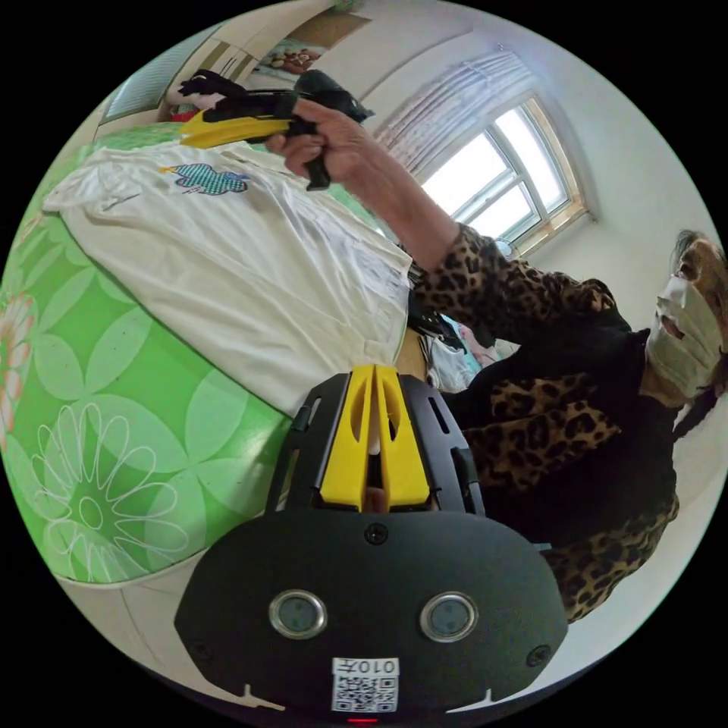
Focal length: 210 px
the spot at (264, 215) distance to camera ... 23 cm
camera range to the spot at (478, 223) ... 219 cm
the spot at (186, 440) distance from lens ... 9 cm
